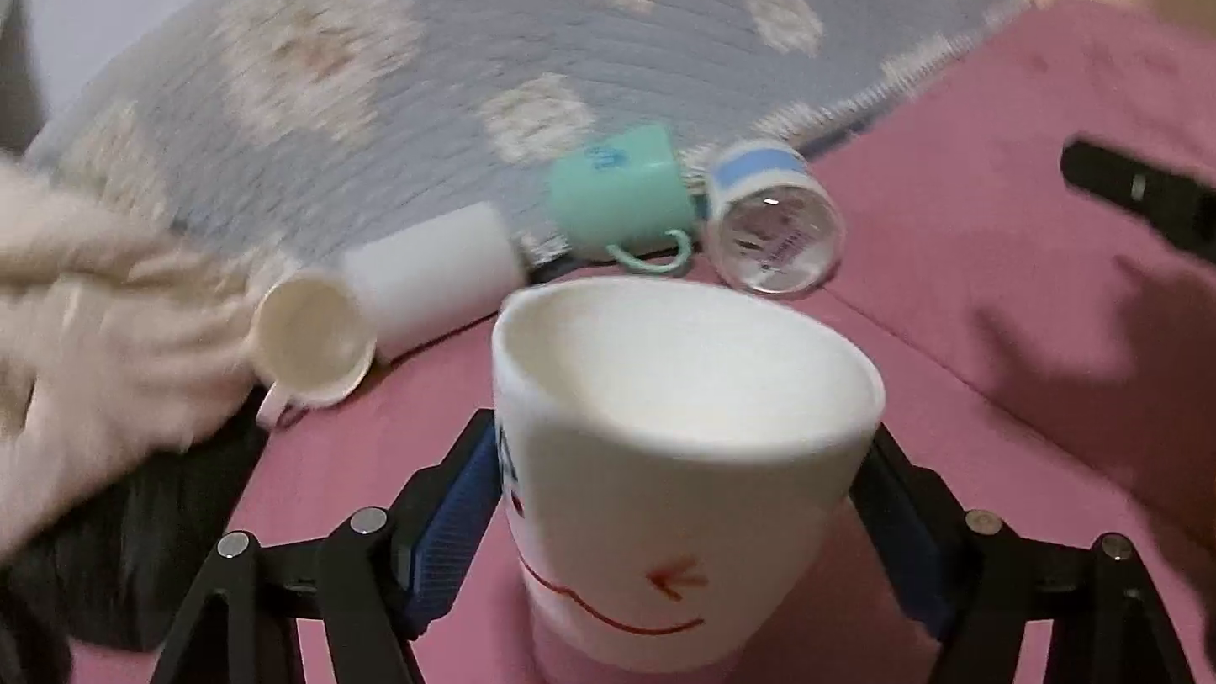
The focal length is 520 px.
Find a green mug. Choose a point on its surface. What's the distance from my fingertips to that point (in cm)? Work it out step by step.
Where the fingertips would meet: pixel (668, 414), depth ≈ 13.1 cm
Green mug: pixel (619, 200), depth ≈ 32.5 cm
Forward = object depth - fingertip depth = 32.5 - 13.1 = 19.4 cm
Right of the fingertips ≈ -3.2 cm
Down from the fingertips ≈ -8.5 cm
Distance = sqrt(forward^2 + right^2 + down^2) = sqrt(19.4^2 + (-3.2)^2 + (-8.5)^2) = 21.4 cm
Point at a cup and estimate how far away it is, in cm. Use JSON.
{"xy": [310, 341], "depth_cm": 26.7}
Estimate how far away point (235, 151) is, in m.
0.33
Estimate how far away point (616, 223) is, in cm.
33.0
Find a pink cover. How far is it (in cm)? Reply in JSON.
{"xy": [969, 230], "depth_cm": 29.4}
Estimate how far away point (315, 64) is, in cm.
34.9
